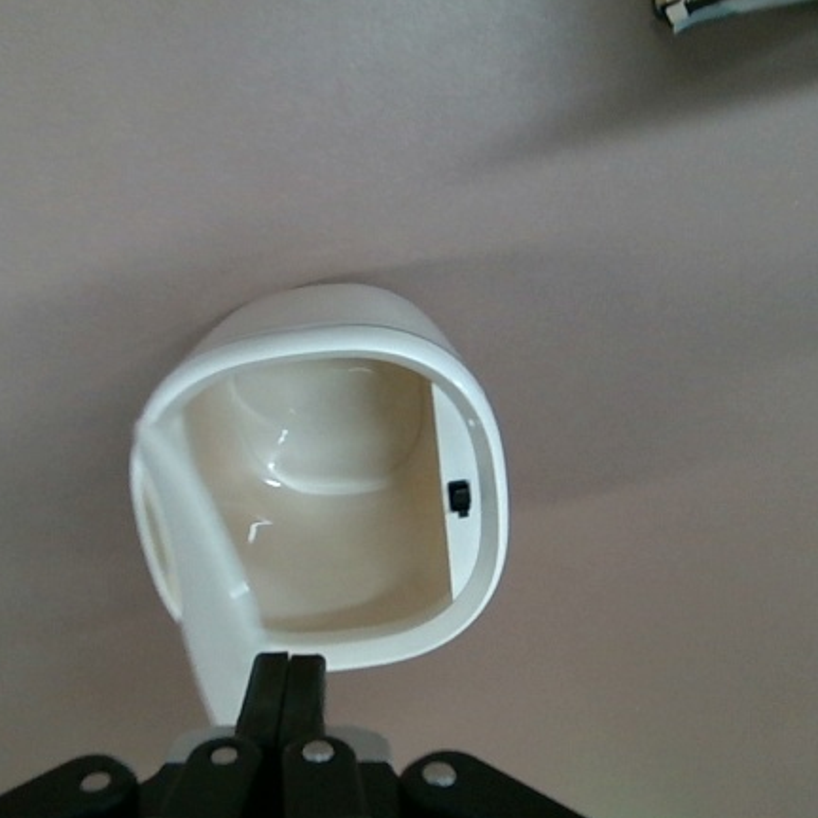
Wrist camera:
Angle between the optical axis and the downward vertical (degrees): 21
